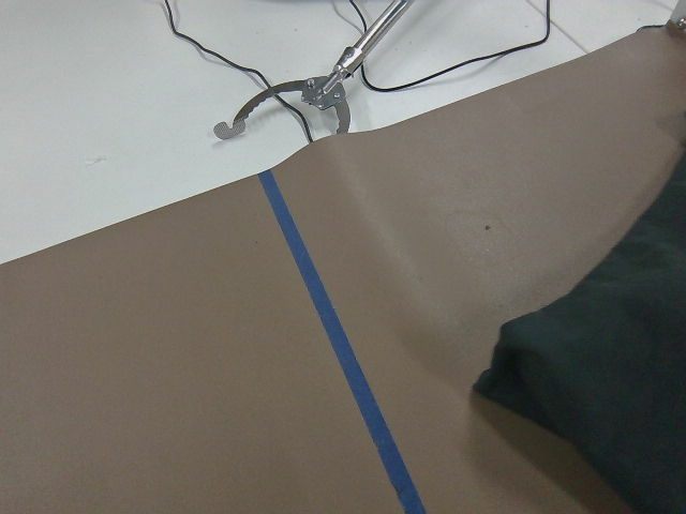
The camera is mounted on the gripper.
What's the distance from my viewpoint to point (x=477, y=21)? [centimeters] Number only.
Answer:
62
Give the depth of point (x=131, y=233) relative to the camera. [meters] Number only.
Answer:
0.35
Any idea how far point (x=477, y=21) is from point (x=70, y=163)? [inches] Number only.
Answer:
20
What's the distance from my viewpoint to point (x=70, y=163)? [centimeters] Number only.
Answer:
54
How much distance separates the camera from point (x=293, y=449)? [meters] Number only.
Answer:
0.27
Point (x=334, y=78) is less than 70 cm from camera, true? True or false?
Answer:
true
